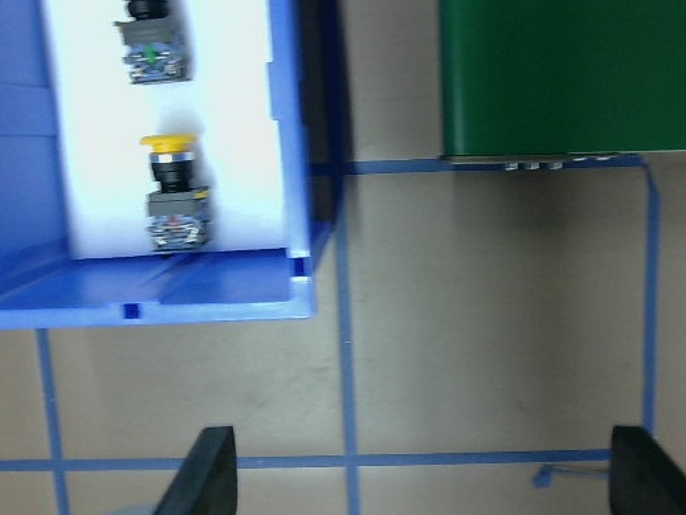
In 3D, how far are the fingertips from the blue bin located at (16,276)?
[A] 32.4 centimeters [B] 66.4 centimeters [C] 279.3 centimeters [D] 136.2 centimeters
A

